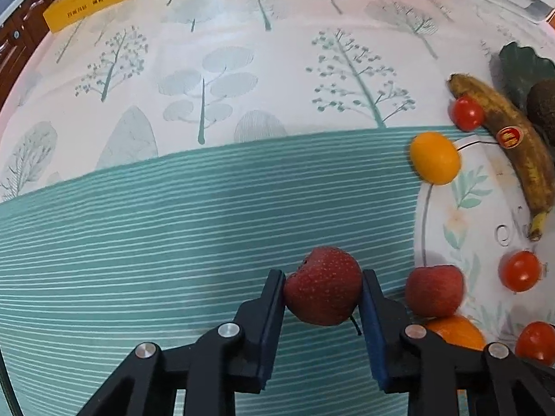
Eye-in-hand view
how wide would u say the dark red speckled strawberry-like fruit at (322,293) is
Answer in cm. Just the number. 3.3
What is the direct line distance between the dark red speckled strawberry-like fruit at (322,293) and the cherry tomato at (522,268)? Answer in cm. Just the number. 14.1
Which of the cherry tomato at (522,268) or the dark red speckled strawberry-like fruit at (322,293) is the shorter distance from the camera? dark red speckled strawberry-like fruit
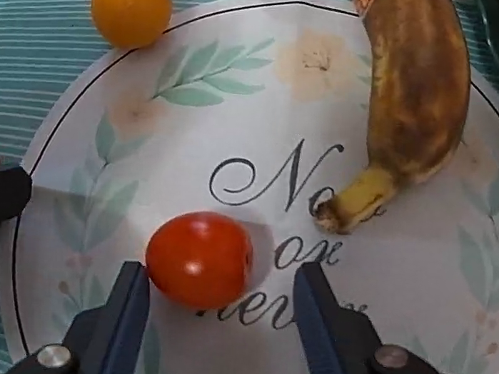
how wide would u say the red tomato at (197,259) is
Answer in cm. Just the number. 3.0
What is the direct line distance between the red tomato at (197,259) and the small orange fruit at (130,8)? Answer in cm. Just the number. 9.1
Which of the red tomato at (197,259) or the small orange fruit at (130,8) is the shorter distance from the camera? red tomato
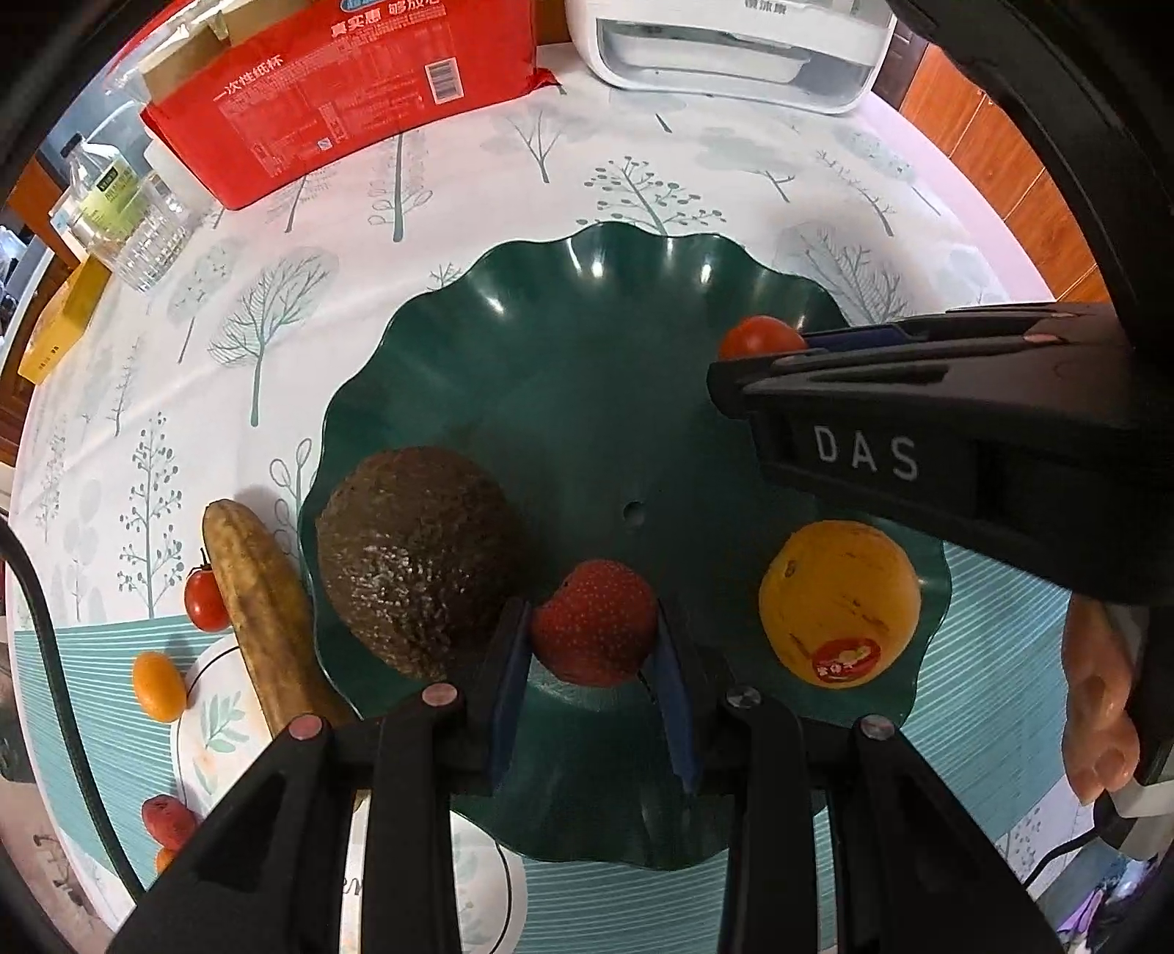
What is the direct line distance between the dark avocado at (417,534) and the dark green wavy plate at (560,365)? Answer in cm. Just the number. 9.3
Which of the dark green wavy plate or the cherry tomato at (756,336) is the shorter distance from the camera? cherry tomato
